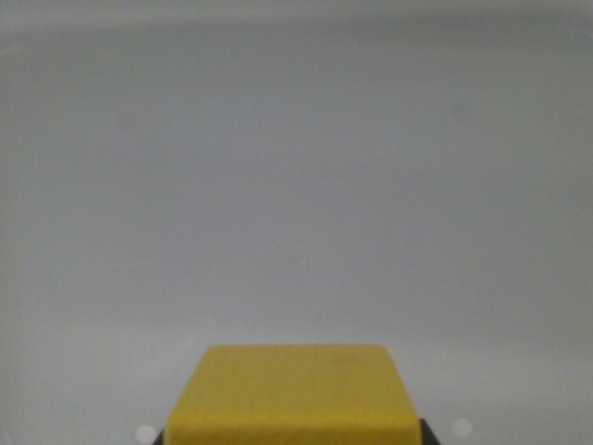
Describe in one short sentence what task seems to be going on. No clear task can be made out, as the view is mostly a bare grey surface.
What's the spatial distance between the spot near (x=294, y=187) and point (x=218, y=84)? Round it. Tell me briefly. Roughly 9 cm in a straight line.
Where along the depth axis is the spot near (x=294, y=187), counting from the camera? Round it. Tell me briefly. Maybe 45 cm.
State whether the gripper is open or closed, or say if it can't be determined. Can't be determined for sure
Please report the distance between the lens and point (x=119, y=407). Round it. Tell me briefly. Somewhere near 47 cm.
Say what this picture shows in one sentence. A blurry view of a plain grey surface with paler edges, with a yellow block-like shape at the bottom centre that has small dark parts on either side and a pale round spot beyond each.
